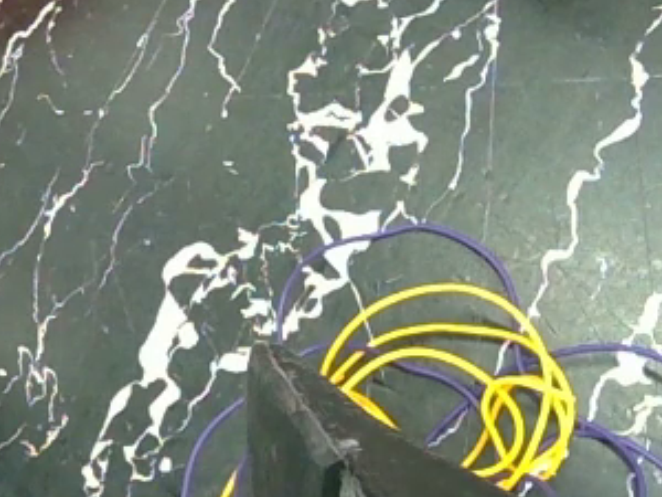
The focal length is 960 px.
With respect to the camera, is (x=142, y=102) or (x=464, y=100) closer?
(x=464, y=100)

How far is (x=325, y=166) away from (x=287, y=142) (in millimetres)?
16

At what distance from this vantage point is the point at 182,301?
321mm

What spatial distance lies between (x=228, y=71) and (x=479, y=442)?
0.146 m

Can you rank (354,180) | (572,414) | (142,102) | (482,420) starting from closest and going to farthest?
(572,414) → (482,420) → (354,180) → (142,102)

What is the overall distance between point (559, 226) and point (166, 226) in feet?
0.408

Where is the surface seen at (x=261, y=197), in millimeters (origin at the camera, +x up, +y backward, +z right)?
(17, -321, -24)

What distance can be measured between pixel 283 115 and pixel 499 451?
125 millimetres

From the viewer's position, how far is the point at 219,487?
30.8cm

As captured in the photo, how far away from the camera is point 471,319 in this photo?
0.980 feet

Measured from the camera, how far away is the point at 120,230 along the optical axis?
0.331m

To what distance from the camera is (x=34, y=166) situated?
0.344 metres

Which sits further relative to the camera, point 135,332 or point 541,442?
point 135,332

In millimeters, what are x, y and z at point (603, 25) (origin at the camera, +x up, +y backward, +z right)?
(66, -305, 78)

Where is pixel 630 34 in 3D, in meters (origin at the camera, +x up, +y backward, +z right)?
(0.062, -0.302, 0.084)

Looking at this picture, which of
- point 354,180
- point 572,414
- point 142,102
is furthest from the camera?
point 142,102

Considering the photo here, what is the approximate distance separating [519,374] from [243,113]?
0.399 ft

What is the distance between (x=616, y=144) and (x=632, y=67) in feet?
0.077

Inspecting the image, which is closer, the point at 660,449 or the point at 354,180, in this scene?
the point at 660,449

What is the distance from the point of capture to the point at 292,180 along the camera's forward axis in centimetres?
31.9

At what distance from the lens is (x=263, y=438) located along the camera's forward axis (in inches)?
5.23

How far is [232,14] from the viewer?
33.5 cm

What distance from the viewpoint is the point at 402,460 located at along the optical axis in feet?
0.324
